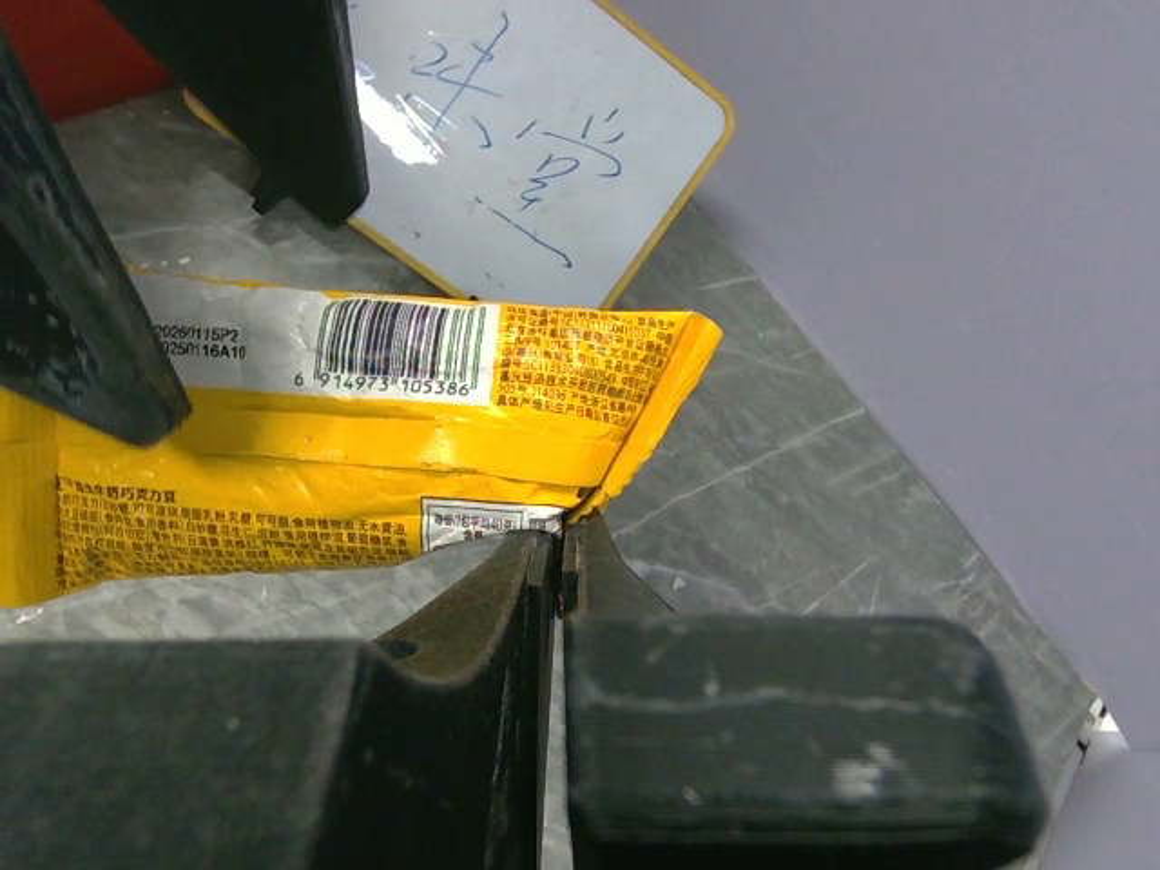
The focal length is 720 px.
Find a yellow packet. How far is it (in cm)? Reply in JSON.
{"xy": [365, 430], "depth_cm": 12.1}
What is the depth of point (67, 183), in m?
0.080
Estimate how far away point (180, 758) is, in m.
0.030
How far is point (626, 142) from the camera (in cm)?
46.9
